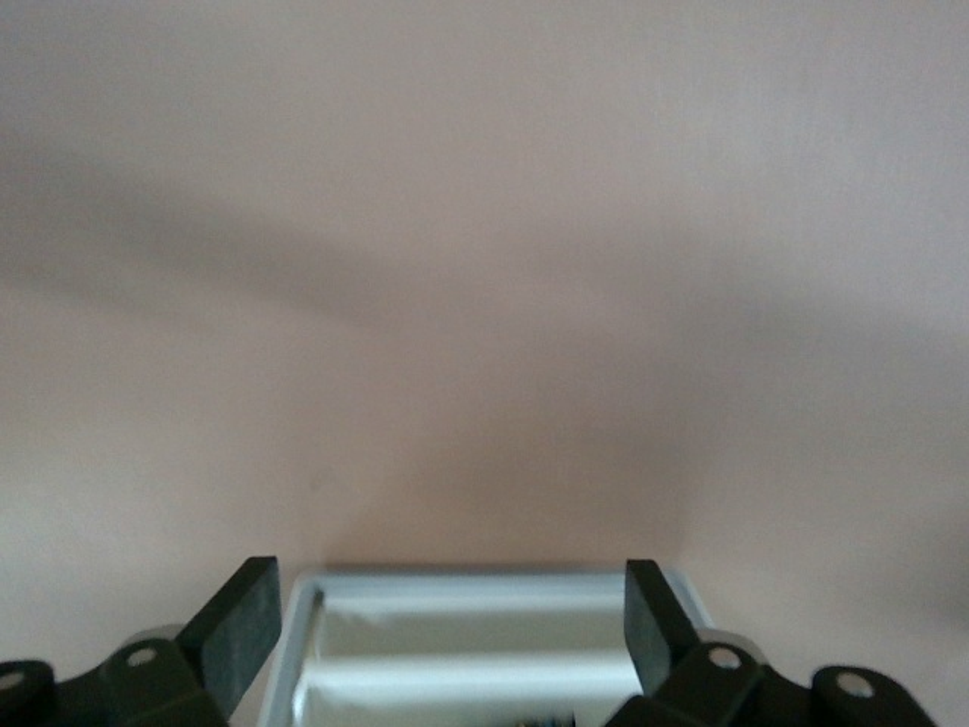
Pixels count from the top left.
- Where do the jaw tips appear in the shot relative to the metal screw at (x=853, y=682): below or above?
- above
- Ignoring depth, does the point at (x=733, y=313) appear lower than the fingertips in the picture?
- no
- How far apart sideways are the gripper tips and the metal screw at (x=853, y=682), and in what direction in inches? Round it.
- 3 inches right
